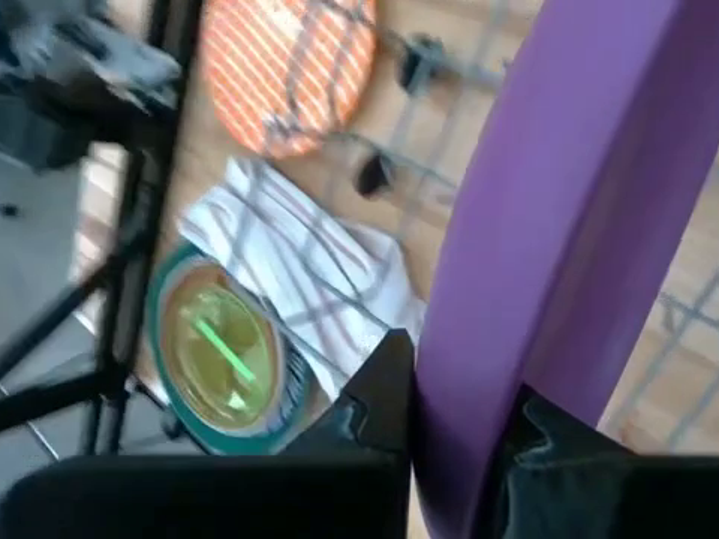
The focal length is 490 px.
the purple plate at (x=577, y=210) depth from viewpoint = 6.0 centimetres
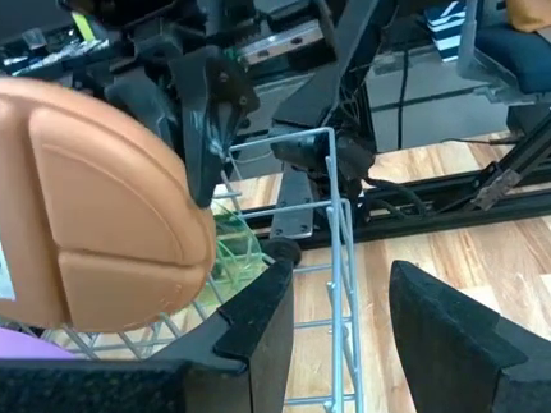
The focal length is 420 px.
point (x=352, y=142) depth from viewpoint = 39.3 centimetres
